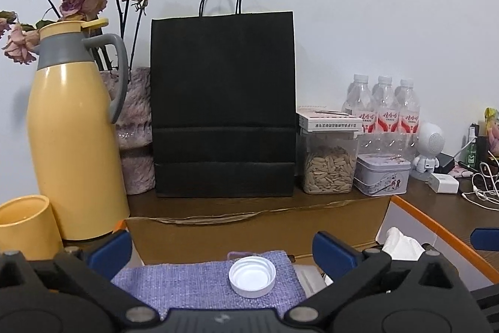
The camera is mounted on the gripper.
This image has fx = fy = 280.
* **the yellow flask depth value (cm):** 32.1
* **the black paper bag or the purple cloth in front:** purple cloth
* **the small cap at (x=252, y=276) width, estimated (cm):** 3.0
